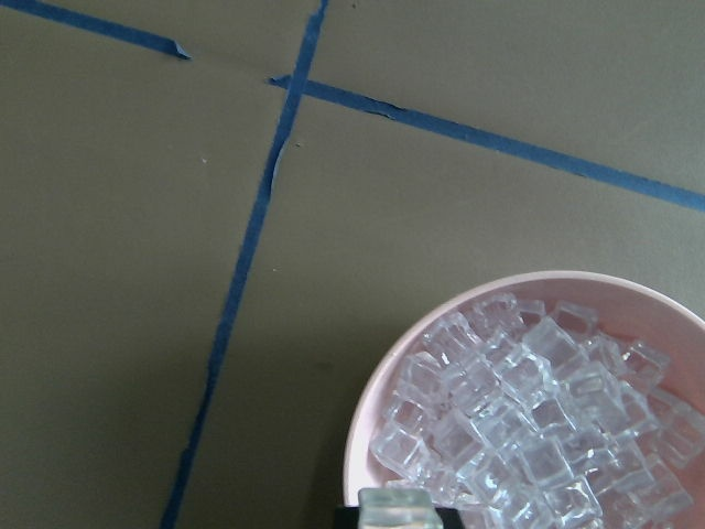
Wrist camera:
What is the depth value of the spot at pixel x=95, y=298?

34.9 centimeters

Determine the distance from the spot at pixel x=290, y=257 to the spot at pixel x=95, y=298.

13.8 centimeters

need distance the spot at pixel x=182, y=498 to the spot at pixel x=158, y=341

10.9 centimeters

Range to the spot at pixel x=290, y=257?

34.0 centimeters

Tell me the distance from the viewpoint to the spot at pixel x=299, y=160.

33.8 centimeters

